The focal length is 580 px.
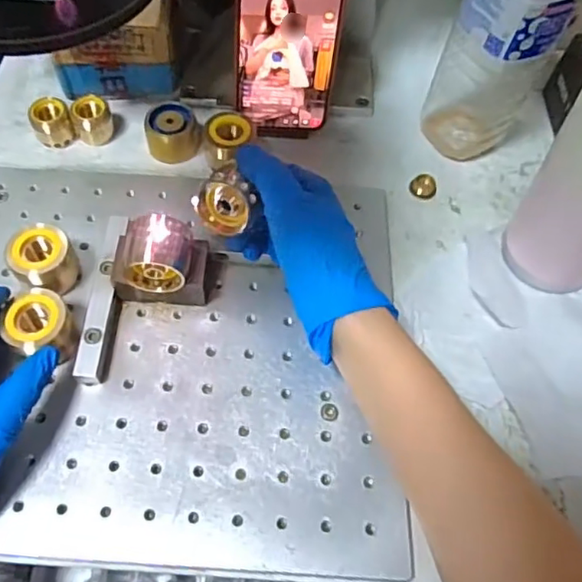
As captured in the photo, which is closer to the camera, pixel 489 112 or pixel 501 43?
pixel 501 43

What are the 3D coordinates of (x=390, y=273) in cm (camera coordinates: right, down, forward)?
(7.1, -1.4, 42.3)

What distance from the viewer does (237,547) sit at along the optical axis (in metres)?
0.332

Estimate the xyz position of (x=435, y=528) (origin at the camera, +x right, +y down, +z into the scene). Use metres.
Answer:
(0.074, 0.122, 0.316)

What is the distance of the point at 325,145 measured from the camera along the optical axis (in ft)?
1.554

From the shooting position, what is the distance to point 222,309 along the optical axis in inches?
15.61

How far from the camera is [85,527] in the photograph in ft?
1.080

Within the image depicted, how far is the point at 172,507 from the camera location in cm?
33.6

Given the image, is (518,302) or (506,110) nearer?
(518,302)

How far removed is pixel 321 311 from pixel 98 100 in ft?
0.878

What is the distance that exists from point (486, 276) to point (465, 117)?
155 mm

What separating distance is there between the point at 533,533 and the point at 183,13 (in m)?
0.406

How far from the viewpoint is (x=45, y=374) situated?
33.0cm

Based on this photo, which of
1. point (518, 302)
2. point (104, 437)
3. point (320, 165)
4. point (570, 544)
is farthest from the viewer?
point (320, 165)

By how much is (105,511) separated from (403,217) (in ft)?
0.952

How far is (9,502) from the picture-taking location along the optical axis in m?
0.331

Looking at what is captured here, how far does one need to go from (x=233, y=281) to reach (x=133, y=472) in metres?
0.139

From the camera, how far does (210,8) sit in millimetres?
476

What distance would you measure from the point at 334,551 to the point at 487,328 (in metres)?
0.177

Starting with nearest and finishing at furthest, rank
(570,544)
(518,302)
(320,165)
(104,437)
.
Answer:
(570,544), (104,437), (518,302), (320,165)

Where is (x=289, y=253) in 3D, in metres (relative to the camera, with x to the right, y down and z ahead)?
(-0.002, -0.022, 0.331)

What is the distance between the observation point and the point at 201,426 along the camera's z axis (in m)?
0.359

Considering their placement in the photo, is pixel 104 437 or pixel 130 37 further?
pixel 130 37
